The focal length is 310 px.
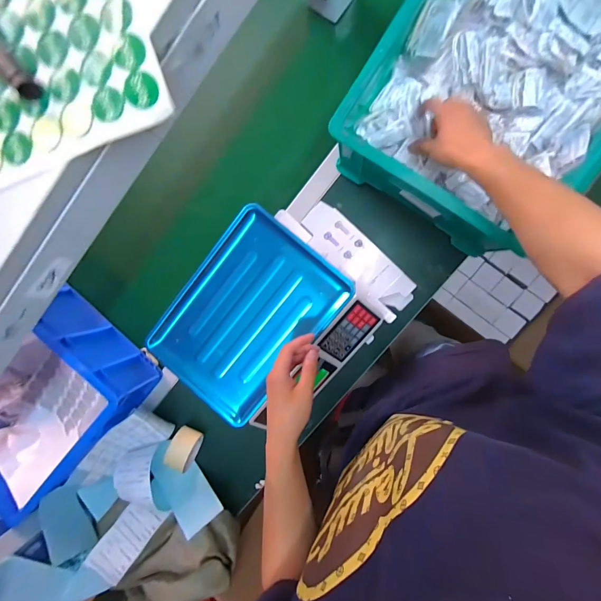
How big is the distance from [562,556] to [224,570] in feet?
2.29

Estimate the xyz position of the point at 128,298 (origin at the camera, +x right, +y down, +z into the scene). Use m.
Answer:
(-0.460, -0.006, 0.834)

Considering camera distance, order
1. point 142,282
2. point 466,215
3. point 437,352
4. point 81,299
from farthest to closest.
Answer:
point 142,282, point 81,299, point 437,352, point 466,215

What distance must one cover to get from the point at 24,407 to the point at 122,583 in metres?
0.44

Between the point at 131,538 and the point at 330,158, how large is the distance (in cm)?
88.5

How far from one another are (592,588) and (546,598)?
23mm

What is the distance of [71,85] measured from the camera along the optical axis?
0.19 m

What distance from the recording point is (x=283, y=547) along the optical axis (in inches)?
15.79

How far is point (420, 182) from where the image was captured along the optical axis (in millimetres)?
471

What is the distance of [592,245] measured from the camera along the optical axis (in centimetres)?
30.7

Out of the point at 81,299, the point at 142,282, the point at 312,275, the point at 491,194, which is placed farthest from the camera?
the point at 142,282

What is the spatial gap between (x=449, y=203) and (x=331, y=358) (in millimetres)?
341

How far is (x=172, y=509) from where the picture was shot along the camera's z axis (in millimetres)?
665

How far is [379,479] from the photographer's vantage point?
0.32 meters

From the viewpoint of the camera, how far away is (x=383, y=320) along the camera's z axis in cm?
62.0

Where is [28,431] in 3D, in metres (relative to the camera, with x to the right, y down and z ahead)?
(-0.624, 0.301, 0.717)

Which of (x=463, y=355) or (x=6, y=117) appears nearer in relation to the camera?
(x=6, y=117)

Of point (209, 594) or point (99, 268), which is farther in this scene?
point (99, 268)

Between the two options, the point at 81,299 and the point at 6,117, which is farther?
the point at 81,299

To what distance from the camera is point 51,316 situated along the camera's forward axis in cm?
62.2

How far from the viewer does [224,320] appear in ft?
1.94

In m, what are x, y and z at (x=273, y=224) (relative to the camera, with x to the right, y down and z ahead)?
(-0.047, -0.132, 0.539)

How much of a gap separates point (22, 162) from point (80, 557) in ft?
2.71
